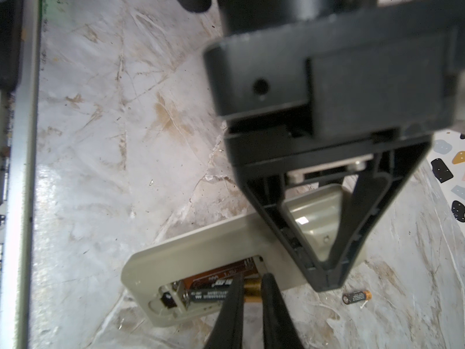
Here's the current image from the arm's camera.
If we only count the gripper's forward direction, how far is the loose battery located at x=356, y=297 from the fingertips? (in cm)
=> Approximately 8.7 cm
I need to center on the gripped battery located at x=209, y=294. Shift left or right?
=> Left
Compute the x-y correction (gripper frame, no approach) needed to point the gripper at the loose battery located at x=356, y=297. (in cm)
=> Right: 12.8 cm, then down: 14.9 cm
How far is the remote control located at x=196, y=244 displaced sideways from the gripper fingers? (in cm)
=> Left: 2.7 cm
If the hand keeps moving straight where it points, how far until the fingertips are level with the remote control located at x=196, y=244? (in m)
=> Approximately 0.011 m
